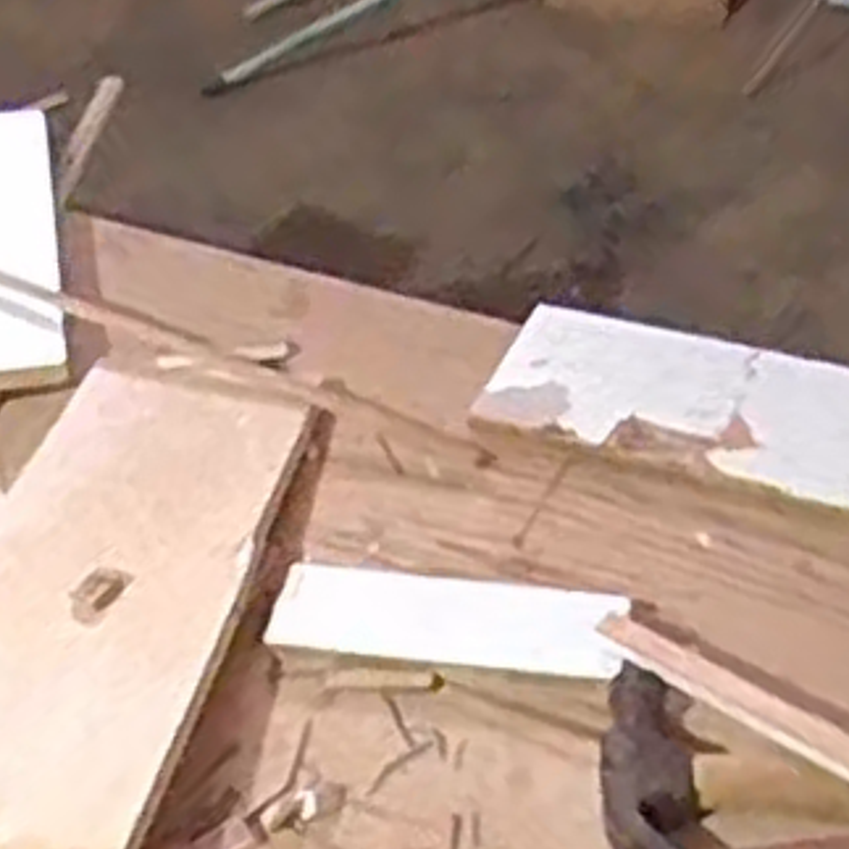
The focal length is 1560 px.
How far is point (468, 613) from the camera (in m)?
0.89
